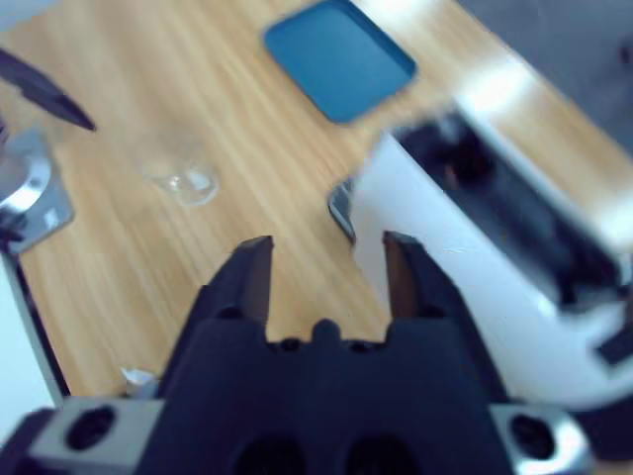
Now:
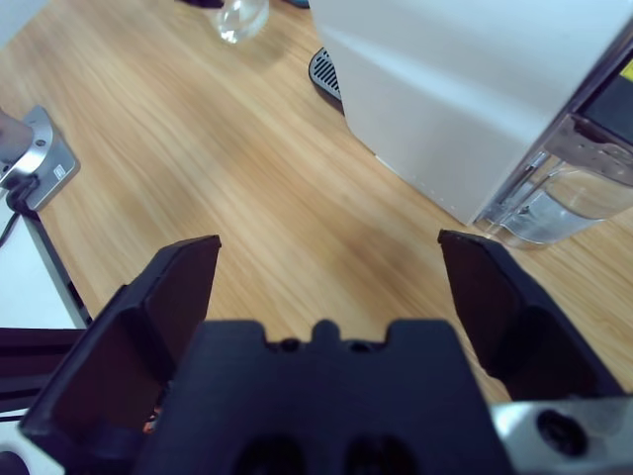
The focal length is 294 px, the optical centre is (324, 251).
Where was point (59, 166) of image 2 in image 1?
[52, 212]
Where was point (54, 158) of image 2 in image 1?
[47, 202]
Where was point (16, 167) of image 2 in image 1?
[5, 204]
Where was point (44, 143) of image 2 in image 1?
[38, 184]
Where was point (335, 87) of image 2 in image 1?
[349, 223]
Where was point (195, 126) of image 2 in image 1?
[207, 211]
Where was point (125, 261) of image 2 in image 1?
[111, 337]
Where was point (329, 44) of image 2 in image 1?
[359, 235]
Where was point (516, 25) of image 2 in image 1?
[513, 365]
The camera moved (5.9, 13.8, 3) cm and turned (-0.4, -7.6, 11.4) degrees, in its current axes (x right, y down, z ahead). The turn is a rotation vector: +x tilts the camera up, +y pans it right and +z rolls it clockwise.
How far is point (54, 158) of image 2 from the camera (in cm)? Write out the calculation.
In image 1: (47, 202)
Lens distortion: small
Without the rotation = (47, 202) rotated by (0.4, 7.6, -11.4) degrees = (109, 251)
Shift in y = 251 - 158 = 93 px
Pixels from centre = 251 - 251 = 0 px
Depth = (focal length * move down - pixels from centre * move ahead) / shift = (294 * 13.8 - 0 * 3) / 93 = (4057.2 - 0) / 93 = 4057.2 / 93 = 43.6 cm
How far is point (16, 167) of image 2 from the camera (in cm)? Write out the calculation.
In image 1: (5, 204)
Lens distortion: too large to triangulate
Depth by eye ~ 40.9 cm
